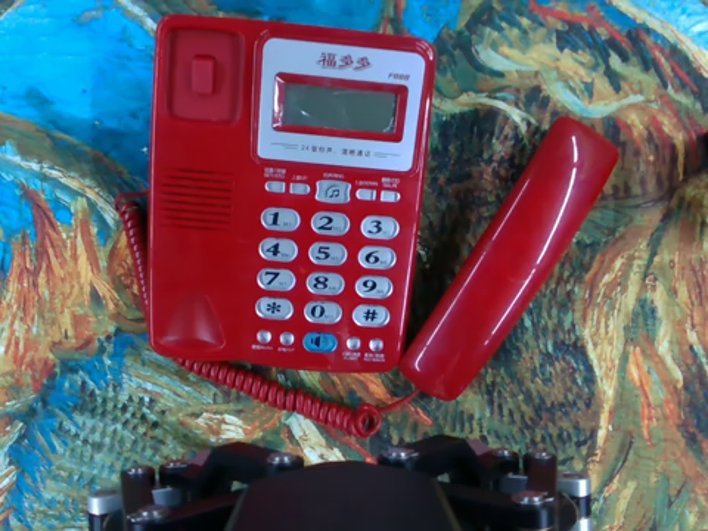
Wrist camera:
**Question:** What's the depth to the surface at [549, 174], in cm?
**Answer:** 41.1

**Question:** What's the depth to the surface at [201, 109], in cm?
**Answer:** 38.8

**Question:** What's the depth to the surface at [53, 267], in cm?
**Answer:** 43.8

